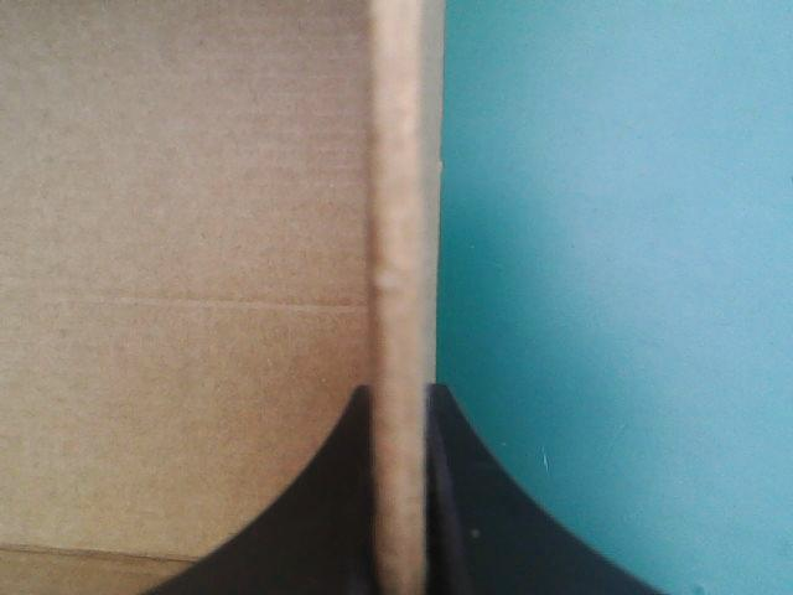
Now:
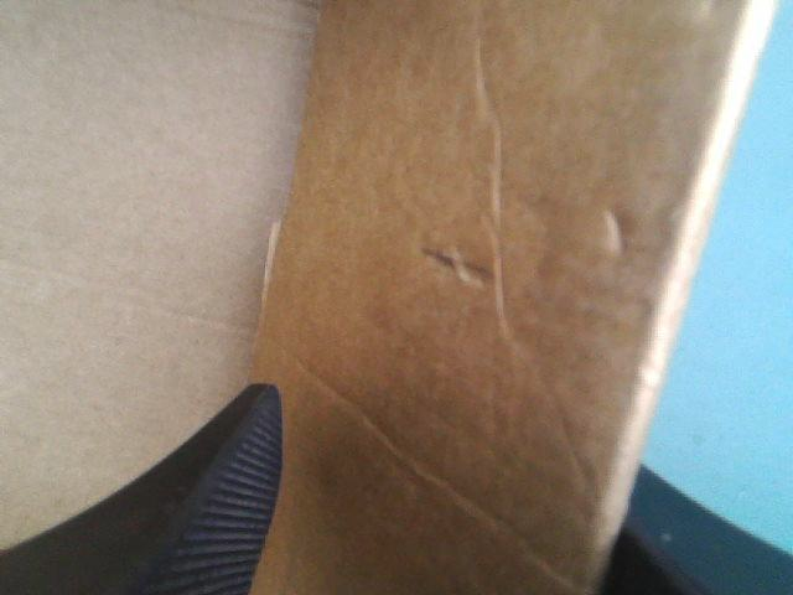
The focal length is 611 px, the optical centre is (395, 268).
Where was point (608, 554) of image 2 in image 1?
on the gripper
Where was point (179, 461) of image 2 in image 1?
on the gripper
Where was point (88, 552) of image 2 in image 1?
on the gripper
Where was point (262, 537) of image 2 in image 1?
on the gripper
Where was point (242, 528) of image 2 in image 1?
on the gripper
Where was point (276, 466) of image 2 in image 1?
on the gripper
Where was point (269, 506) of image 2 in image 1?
on the gripper
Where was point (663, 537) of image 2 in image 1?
on the gripper
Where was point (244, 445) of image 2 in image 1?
on the gripper
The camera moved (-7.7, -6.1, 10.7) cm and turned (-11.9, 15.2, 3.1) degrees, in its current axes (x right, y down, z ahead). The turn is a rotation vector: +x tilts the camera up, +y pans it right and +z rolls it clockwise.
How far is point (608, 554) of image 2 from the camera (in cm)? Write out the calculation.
In image 1: it moves with the camera, so can't triangulate
Estimated depth ≈ 7.7 cm
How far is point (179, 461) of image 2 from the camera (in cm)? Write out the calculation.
In image 1: it moves with the camera, so can't triangulate
Estimated depth ≈ 8.8 cm
